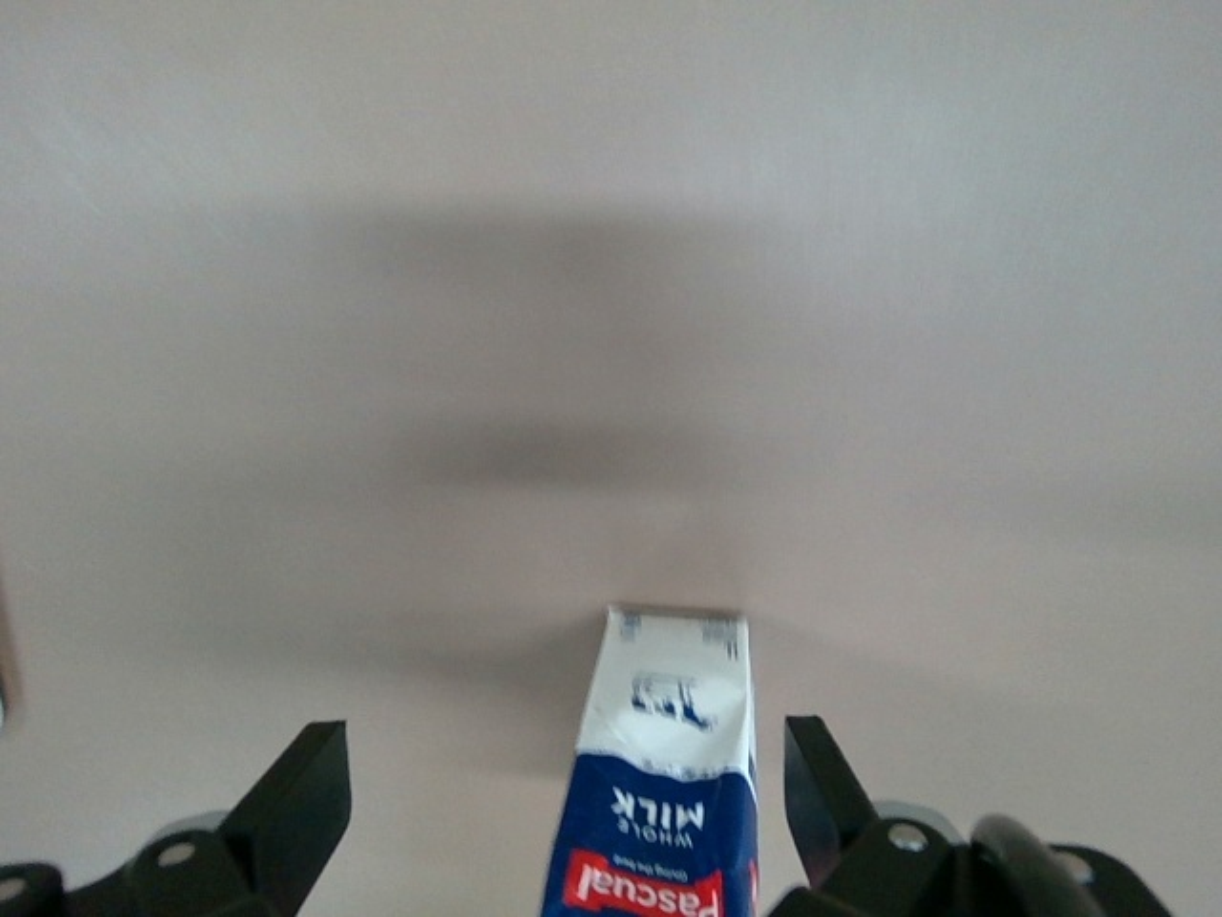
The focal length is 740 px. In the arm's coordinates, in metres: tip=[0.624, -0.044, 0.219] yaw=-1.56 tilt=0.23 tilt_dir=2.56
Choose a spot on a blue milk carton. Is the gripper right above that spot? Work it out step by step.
Blue milk carton: at (655, 839)
Where the gripper would land: (646, 449)
Gap right in the image ~ 0.016 m
Gap up in the image ~ -0.102 m
Image right, in the arm's axes = (cos(yaw), sin(yaw)) = (cos(-1.56), sin(-1.56)) = (0.011, -1.000)
Image up, in the arm's axes = (-sin(yaw), cos(yaw)) = (1.000, 0.011)
Move = gap right * image right + gap up * image up = 0.016 * (0.011, -1.000) + (-0.102) * (1.000, 0.011) = (-0.102, -0.017) m
New position = tip + move = (0.624, -0.044) + (-0.102, -0.017) = (0.522, -0.061) m
Length of the move = sqrt((-0.102)**2 + (-0.017)**2) = 0.103 m
Lined up (within 0.02 m)? 0.103 >= 0.02, so no
